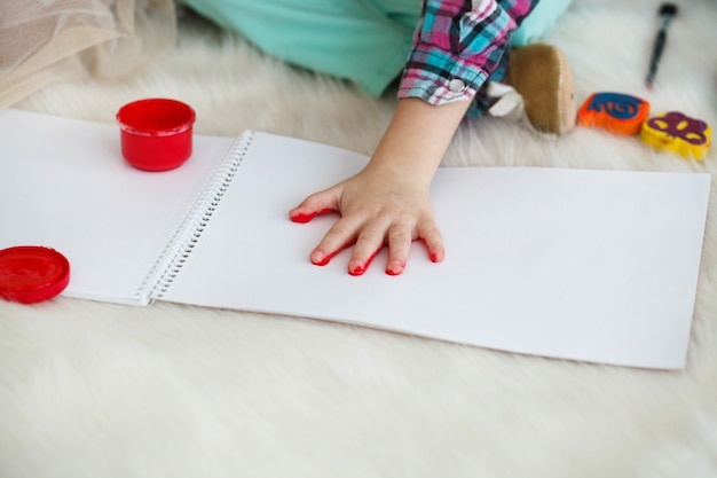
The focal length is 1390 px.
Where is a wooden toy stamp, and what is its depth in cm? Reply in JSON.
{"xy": [614, 112], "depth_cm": 121.0}
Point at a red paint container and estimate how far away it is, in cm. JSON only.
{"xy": [156, 133], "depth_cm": 109.1}
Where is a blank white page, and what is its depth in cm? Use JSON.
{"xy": [493, 261], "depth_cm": 102.7}
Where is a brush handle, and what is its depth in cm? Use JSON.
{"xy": [656, 55], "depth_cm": 132.8}
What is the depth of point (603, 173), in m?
1.14
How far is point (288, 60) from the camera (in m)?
1.29
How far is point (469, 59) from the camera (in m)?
1.14
